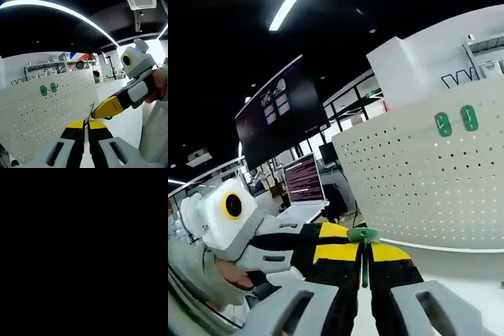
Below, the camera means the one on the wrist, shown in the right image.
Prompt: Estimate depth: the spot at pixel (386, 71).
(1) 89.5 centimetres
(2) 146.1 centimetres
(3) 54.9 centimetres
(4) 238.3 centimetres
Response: 4

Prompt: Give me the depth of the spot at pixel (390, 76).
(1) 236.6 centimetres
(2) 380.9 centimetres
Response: 1

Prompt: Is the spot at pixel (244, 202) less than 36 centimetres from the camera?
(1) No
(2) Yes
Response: 2

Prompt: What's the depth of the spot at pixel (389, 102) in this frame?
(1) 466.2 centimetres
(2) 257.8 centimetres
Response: 2

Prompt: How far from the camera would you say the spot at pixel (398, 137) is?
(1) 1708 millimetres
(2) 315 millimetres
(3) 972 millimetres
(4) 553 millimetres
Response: 2

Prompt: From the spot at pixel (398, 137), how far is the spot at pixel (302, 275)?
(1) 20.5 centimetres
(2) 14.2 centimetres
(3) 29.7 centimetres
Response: 3

